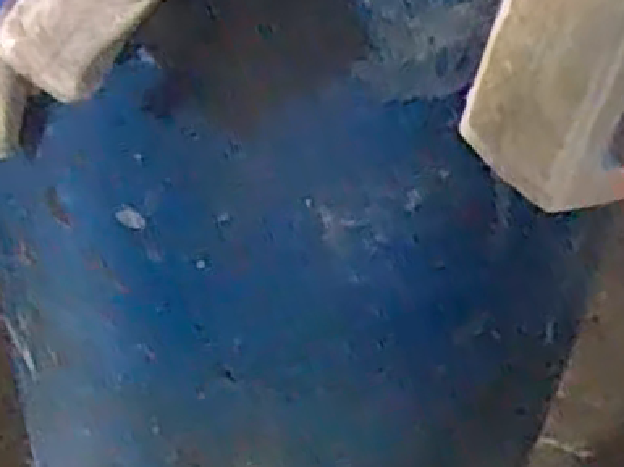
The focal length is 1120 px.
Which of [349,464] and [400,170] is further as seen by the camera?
[349,464]

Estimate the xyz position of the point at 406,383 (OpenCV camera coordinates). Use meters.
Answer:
(0.027, 0.043, 0.323)

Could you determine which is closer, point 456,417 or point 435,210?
point 435,210

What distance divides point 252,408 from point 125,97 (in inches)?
4.27

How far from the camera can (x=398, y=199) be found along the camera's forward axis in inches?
10.22

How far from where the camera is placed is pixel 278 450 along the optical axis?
332mm

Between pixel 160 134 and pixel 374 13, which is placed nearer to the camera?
pixel 374 13

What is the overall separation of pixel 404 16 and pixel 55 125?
0.296ft

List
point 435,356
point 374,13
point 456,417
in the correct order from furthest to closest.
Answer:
point 456,417 → point 435,356 → point 374,13

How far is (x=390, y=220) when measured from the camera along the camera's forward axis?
26.4 centimetres

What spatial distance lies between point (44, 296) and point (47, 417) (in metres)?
0.070

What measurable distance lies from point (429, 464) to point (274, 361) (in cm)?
8.7

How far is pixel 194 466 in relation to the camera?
1.135 feet

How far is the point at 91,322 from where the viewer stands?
32.8 centimetres

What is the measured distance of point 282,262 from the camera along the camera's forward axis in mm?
274

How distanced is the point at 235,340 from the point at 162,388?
0.132ft

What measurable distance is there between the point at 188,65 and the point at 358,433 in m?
0.143

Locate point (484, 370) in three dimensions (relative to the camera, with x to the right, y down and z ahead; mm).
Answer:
(52, 41, 337)

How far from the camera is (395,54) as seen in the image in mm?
231

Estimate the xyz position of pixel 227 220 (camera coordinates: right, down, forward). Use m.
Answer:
(-0.020, -0.003, 0.266)

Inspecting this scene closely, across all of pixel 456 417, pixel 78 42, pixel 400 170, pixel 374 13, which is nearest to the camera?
pixel 78 42

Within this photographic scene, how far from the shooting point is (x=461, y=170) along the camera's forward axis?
0.838ft

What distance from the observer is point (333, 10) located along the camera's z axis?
0.735 ft
